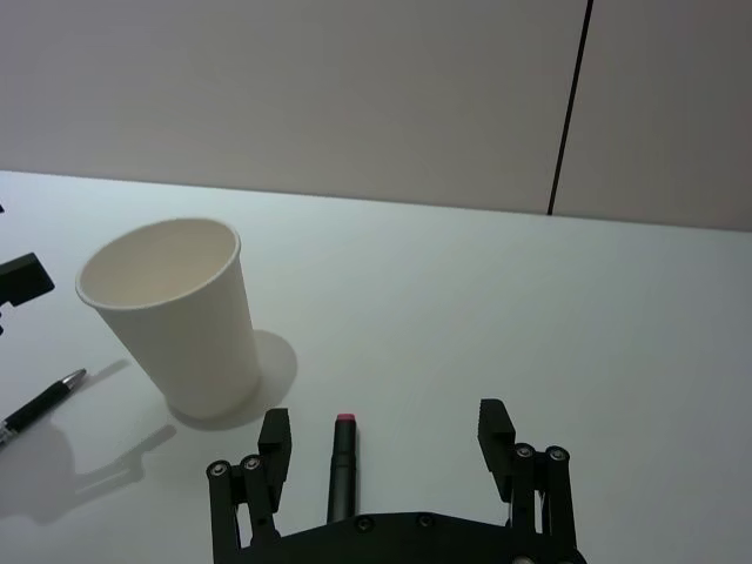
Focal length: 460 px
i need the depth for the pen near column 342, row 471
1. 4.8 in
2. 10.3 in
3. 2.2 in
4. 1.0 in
2. 10.3 in
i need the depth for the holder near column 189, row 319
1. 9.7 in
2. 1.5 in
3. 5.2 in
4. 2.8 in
1. 9.7 in
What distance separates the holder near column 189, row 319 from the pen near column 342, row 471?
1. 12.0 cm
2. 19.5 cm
1. 12.0 cm
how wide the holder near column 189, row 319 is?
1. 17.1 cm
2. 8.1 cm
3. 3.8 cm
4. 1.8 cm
2. 8.1 cm
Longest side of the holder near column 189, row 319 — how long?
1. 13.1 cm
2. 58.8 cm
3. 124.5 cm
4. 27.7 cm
1. 13.1 cm
